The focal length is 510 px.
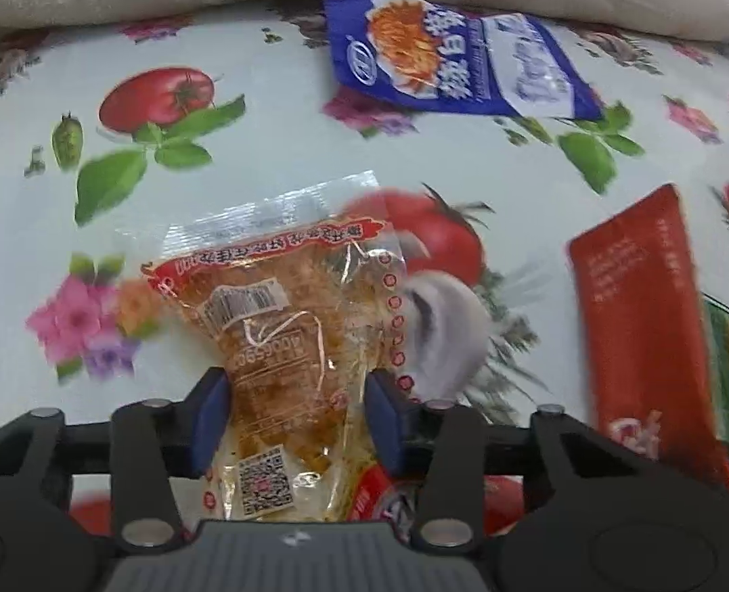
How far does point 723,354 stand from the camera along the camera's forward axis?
0.182 m

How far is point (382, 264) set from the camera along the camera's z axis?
0.178 metres

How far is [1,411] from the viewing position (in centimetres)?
14.2

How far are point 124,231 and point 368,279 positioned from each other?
0.107m

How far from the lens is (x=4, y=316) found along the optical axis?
0.538 ft

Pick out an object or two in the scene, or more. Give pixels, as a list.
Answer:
- clear orange-printed snack packet (279, 313)

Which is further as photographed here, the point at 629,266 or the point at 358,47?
the point at 358,47

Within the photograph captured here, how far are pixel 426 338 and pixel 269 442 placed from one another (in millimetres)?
73

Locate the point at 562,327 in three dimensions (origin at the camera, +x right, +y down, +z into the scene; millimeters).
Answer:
(81, 13, 195)

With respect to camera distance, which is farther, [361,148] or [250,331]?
[361,148]

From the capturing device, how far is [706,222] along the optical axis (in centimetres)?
24.8

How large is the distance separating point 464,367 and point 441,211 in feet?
0.252

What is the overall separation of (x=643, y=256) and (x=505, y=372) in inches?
2.81

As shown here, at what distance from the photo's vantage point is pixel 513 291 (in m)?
0.203

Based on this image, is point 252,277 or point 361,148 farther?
point 361,148

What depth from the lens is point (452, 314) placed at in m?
0.193

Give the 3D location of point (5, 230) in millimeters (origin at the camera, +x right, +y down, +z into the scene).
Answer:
(-163, -28, 188)

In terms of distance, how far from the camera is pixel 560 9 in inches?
14.44
